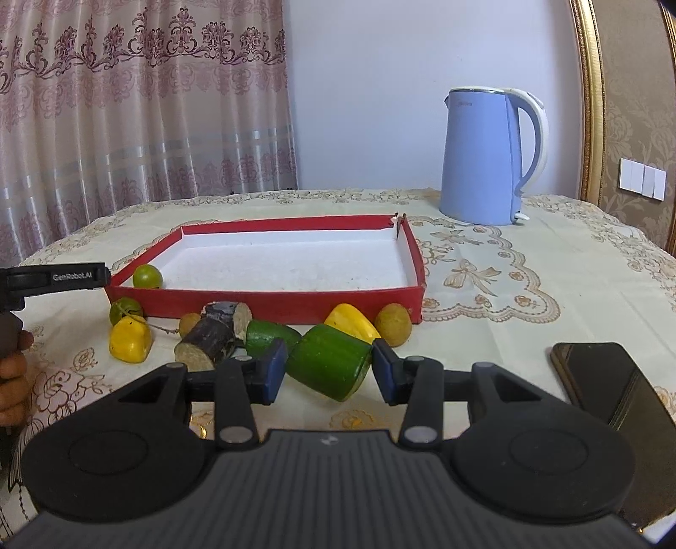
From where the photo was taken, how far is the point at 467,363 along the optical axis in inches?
7.89

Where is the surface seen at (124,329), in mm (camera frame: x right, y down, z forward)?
(-168, 51, 218)

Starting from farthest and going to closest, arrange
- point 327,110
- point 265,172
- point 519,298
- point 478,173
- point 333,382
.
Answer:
point 265,172
point 327,110
point 478,173
point 519,298
point 333,382

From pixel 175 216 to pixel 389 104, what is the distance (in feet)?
3.042

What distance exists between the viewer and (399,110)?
3.630ft

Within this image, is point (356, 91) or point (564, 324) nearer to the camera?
point (564, 324)

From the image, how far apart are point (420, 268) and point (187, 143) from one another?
1.080m

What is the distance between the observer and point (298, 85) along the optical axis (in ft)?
4.216

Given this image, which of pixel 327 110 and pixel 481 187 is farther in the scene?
pixel 327 110

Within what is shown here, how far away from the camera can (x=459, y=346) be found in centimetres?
21.8

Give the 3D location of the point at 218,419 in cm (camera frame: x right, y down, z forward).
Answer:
(-2.4, 3.4, 6.1)

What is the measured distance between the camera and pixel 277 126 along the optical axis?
1384 millimetres

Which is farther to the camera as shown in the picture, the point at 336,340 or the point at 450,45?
the point at 450,45

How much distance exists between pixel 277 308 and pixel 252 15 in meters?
1.450

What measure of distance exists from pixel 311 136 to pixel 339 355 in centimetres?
139.9

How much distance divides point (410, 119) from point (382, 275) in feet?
3.276

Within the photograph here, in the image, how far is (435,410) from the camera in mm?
65

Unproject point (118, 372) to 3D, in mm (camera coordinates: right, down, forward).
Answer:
(-167, 83, 201)

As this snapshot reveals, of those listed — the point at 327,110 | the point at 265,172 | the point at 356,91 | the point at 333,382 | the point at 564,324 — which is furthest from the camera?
the point at 265,172

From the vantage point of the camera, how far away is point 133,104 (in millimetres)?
823

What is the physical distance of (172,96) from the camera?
3.101 feet

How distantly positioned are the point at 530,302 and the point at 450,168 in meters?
0.312

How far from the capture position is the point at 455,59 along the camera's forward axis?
879 mm
